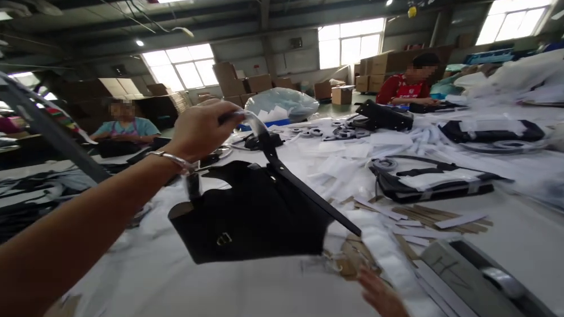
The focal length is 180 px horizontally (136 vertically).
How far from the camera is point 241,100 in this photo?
13.152ft

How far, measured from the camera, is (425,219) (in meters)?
0.519

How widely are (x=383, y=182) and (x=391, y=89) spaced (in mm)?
1508

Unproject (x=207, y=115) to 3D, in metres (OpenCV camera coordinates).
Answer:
(-0.100, -0.076, 0.229)

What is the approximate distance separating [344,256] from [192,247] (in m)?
0.350

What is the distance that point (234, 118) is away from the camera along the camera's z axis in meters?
0.262

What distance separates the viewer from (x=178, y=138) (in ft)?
0.718

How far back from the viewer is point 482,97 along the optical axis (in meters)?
1.607

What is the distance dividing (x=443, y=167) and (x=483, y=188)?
13.3cm

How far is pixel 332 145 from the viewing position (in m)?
1.028

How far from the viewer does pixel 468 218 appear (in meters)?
0.514

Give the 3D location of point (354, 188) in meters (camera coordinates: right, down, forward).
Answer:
(0.266, 0.146, 0.664)

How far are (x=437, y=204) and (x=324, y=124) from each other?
3.309 ft

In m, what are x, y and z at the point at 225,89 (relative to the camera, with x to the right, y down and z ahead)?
(-1.165, -1.882, 3.521)

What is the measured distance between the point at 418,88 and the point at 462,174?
1.504 meters

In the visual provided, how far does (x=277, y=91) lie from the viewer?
2.622 m

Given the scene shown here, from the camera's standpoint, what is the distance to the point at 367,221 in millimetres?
523
